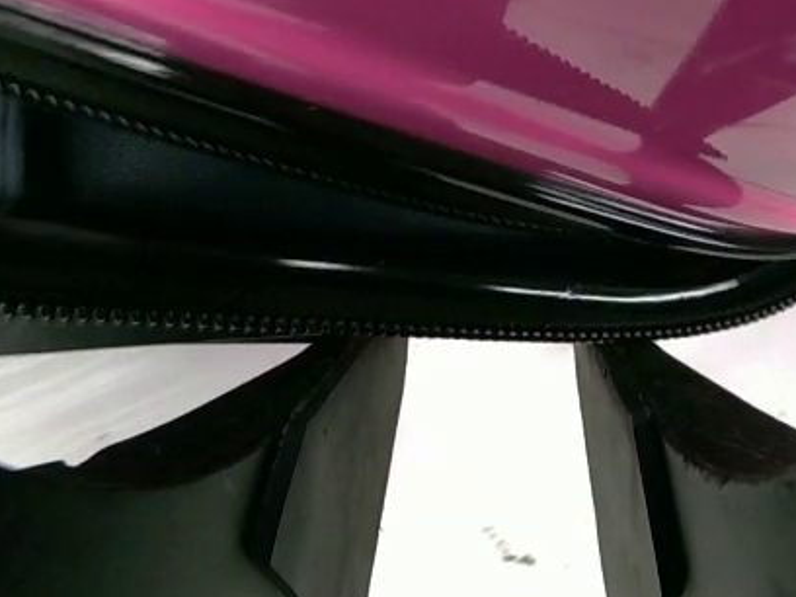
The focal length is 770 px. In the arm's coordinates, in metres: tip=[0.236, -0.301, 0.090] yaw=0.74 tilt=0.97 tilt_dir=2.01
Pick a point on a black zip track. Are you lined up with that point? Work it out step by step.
Black zip track: pixel (373, 320)
Going straight down, the gripper lands at: (387, 283)
Gap right in the picture ≈ -0.028 m
Gap up in the picture ≈ 0.001 m
Picture right, in the arm's axes = (cos(yaw), sin(yaw)) = (cos(0.74), sin(0.74)) = (0.738, 0.674)
Picture up, in the arm's axes = (-sin(yaw), cos(yaw)) = (-0.674, 0.738)
Move = gap right * picture right + gap up * picture up = -0.028 * (0.738, 0.674) + 0.001 * (-0.674, 0.738) = (-0.021, -0.018) m
Target = tip + move = (0.236, -0.301) + (-0.021, -0.018) = (0.215, -0.319) m
Length of the move = sqrt((-0.021)^2 + (-0.018)^2) = 0.028 m
Lined up (within 0.02 m)? 0.028 >= 0.02, so no
